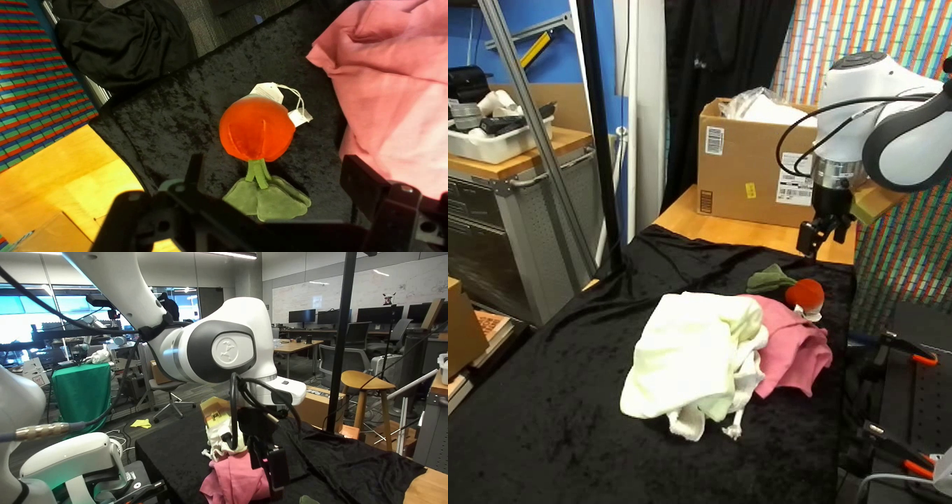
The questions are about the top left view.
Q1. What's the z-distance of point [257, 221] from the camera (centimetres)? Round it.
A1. Around 38 cm.

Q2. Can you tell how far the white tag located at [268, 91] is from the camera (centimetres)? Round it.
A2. Around 31 cm.

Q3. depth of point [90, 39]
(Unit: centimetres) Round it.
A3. Around 118 cm.

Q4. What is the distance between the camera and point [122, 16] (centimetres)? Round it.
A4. Around 115 cm.

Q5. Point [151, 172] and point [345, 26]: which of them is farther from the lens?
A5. Point [151, 172].

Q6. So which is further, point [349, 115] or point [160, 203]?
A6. Point [349, 115].

